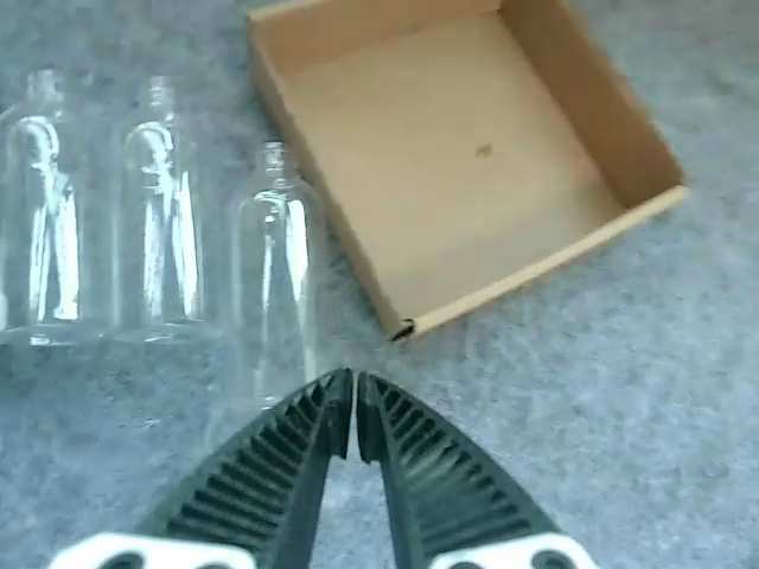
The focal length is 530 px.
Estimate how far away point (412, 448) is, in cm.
10.2
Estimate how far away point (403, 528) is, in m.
0.084
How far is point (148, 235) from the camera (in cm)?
23.3
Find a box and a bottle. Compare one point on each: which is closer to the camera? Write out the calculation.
Box: pixel (451, 155), depth ≈ 27.2 cm
Bottle: pixel (274, 273), depth ≈ 24.0 cm
Comparison: 24.0 < 27.2
Closer: bottle
